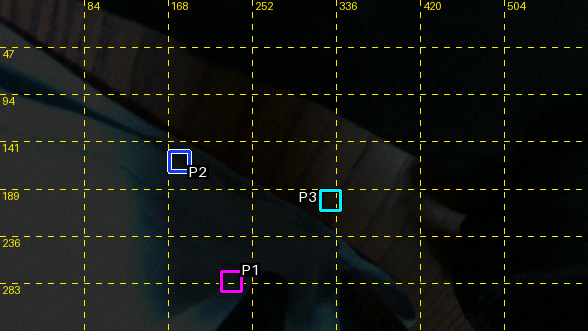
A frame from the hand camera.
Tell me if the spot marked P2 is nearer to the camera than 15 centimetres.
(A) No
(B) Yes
(B) Yes
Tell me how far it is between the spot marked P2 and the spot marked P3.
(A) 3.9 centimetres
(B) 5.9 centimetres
(A) 3.9 centimetres
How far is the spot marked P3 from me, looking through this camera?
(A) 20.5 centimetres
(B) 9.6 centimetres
(B) 9.6 centimetres
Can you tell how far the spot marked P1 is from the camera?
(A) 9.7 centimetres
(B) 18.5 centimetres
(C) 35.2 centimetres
(A) 9.7 centimetres
